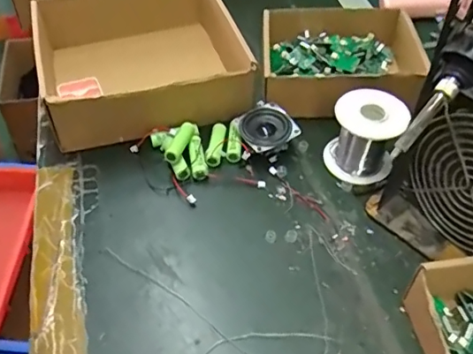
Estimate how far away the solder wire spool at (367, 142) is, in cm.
47.6
